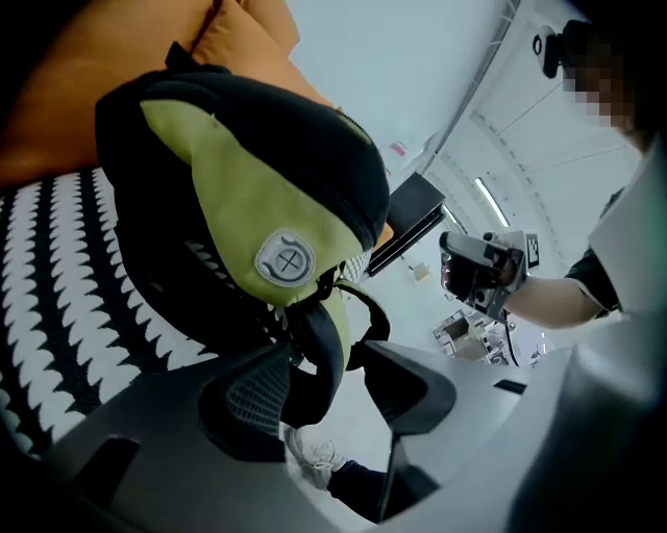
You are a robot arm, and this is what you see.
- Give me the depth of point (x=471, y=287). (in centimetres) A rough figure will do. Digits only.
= 20
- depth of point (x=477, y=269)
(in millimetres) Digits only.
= 174
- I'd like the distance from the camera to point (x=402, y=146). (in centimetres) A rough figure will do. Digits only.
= 124
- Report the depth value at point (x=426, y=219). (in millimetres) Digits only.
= 1147
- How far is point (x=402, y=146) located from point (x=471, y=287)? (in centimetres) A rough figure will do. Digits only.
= 168
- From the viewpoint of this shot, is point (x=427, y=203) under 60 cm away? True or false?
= false
